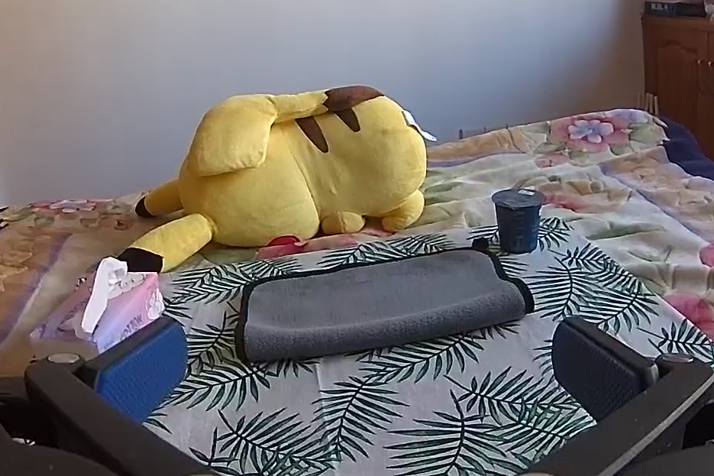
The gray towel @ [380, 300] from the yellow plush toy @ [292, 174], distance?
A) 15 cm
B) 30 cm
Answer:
B
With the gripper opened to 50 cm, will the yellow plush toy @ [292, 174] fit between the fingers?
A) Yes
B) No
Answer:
A
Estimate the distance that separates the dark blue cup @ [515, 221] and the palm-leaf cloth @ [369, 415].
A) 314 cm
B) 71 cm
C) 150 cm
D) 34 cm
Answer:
D
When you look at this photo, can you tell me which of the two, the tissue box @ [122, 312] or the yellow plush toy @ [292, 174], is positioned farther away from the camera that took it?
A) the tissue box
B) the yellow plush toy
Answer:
B
